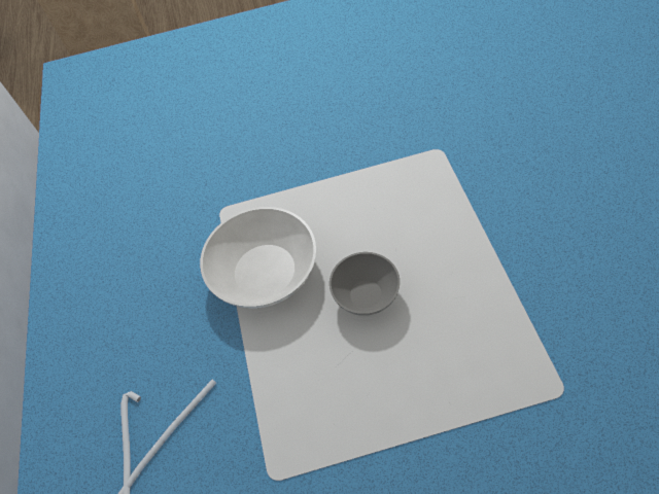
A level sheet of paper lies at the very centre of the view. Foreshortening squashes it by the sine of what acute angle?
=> 56°
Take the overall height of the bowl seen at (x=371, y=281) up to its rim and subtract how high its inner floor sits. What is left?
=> 1.2 in
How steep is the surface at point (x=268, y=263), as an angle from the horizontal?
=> 0°
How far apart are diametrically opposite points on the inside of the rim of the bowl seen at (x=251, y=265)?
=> 5.3 in
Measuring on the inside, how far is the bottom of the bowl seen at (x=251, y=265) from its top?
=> 1.5 in
